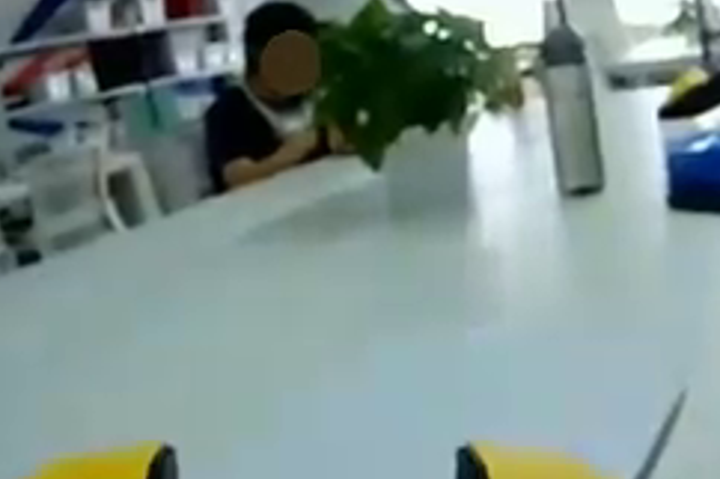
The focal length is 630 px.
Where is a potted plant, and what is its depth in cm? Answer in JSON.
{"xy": [409, 75], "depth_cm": 88.2}
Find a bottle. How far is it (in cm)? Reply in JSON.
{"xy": [566, 69], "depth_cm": 81.7}
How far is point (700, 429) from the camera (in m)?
0.299
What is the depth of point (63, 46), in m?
5.287
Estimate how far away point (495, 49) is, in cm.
90.4
